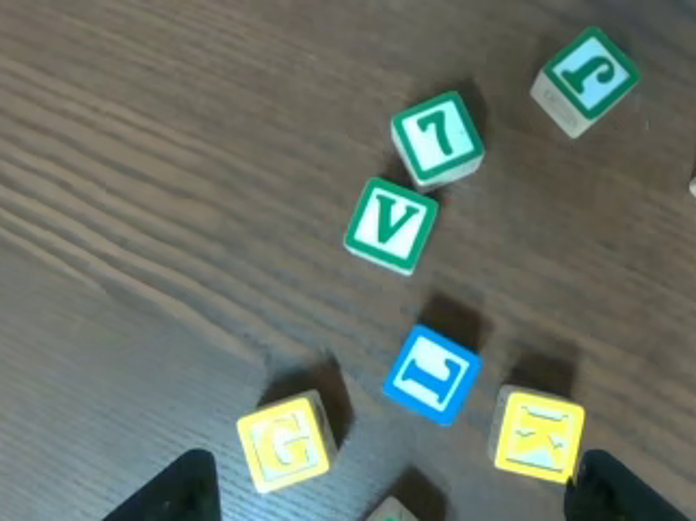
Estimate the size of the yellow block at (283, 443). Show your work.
Actual size ≈ 3.3 cm
Opposite edges: (247, 456), (329, 429)
Apparent size = sqrt((329 - 247)^2 + (456 - 429)^2) = 86 px
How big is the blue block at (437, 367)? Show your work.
Actual size ≈ 3.0 cm
Opposite edges: (415, 412), (450, 342)
Apparent size = sqrt((450 - 415)^2 + (412 - 342)^2) = 78 px
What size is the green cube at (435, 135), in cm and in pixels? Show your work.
Actual size ≈ 3.3 cm
Opposite edges: (422, 105), (455, 180)
Apparent size = sqrt((455 - 422)^2 + (180 - 105)^2) = 82 px
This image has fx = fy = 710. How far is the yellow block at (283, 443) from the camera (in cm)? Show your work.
Distance from the camera = focal length * actual size / apparent size = 710 * 3.3 / 86 = 27.2 cm
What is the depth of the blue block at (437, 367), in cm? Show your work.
Distance from the camera = focal length * actual size / apparent size = 710 * 3.0 / 78 = 27.3 cm
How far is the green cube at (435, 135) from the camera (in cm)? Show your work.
Distance from the camera = focal length * actual size / apparent size = 710 * 3.3 / 82 = 28.6 cm
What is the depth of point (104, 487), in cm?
30.2
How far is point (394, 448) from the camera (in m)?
0.300
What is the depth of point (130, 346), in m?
0.307
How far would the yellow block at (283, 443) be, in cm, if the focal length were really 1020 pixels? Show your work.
Distance from the camera = focal length * actual size / apparent size = 1020 * 3.3 / 86 = 39.1 cm
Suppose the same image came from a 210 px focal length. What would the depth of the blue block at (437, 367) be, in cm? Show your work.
Distance from the camera = focal length * actual size / apparent size = 210 * 3.0 / 78 = 8.1 cm
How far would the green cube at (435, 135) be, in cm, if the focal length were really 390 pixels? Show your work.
Distance from the camera = focal length * actual size / apparent size = 390 * 3.3 / 82 = 15.7 cm
